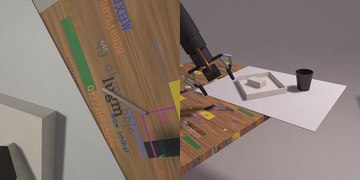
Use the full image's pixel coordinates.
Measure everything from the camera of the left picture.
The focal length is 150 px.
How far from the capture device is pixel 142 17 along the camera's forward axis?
135mm

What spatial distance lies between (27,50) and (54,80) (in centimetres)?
5.4

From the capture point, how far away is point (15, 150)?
0.825ft

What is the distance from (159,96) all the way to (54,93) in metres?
0.126

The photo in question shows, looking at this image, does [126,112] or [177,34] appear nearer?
[177,34]

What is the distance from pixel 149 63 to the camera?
141 mm

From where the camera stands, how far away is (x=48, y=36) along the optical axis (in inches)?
7.12

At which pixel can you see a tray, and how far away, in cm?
[20,130], 24.0 cm

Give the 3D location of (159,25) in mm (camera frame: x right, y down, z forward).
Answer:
(63, -58, 130)

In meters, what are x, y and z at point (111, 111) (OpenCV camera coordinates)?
(0.024, 0.025, 0.171)

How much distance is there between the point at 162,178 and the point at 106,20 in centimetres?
18.2

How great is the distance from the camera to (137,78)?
0.149 m

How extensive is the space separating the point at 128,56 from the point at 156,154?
4.32 inches

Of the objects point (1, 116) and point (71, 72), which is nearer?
point (71, 72)

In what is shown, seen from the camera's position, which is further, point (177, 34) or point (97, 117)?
point (97, 117)

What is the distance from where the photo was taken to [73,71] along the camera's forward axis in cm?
18.0

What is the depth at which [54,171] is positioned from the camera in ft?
0.769

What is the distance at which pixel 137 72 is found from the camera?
148 mm
